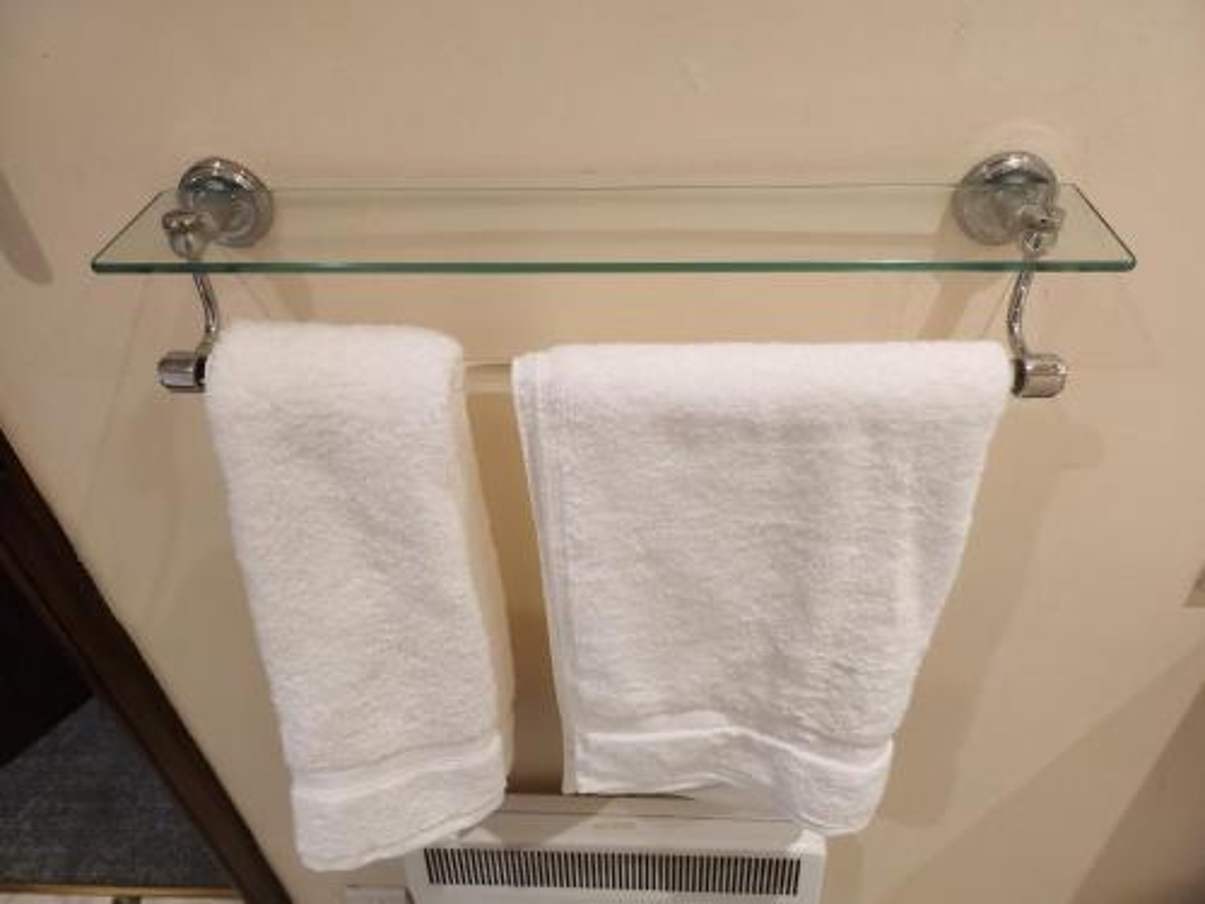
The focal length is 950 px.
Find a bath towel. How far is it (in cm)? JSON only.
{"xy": [365, 579], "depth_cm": 60.6}
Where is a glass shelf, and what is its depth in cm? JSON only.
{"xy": [606, 235], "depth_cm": 57.6}
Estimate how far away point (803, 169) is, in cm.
58.0
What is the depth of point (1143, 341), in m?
0.636
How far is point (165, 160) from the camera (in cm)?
59.3
